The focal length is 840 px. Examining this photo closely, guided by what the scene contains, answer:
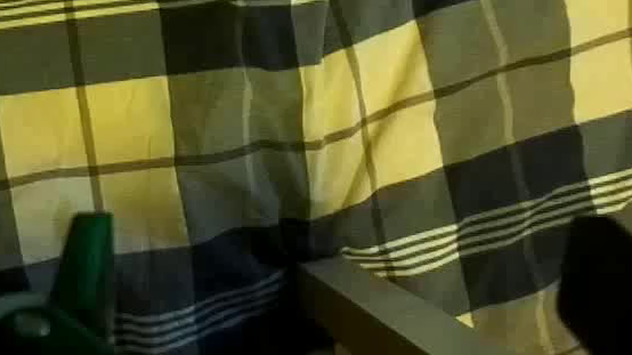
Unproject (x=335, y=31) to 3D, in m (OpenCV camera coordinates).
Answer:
(0.014, -0.115, 0.666)

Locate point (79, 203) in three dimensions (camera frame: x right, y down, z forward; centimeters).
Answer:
(-18.0, 2.0, 62.0)

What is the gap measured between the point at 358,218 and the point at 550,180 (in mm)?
155

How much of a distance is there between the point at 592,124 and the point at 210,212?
31.2cm

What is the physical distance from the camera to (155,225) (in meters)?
0.631

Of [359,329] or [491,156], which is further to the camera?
[491,156]

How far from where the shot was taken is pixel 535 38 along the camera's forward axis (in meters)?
0.691

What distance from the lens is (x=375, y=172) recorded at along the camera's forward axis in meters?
0.686

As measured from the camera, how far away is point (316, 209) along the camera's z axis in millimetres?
676

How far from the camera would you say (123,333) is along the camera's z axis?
0.626m

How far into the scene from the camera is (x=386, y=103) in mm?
682

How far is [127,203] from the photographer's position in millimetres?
626

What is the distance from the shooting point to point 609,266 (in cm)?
15.2

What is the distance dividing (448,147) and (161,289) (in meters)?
0.254

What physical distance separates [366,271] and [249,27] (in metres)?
0.201

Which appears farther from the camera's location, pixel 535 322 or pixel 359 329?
pixel 535 322

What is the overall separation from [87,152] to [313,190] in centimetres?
18.0

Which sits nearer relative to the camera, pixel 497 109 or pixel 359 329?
pixel 359 329

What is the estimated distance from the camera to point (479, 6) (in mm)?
682

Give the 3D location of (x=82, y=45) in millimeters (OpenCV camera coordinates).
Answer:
(-175, -100, 608)

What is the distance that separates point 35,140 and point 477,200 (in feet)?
1.154
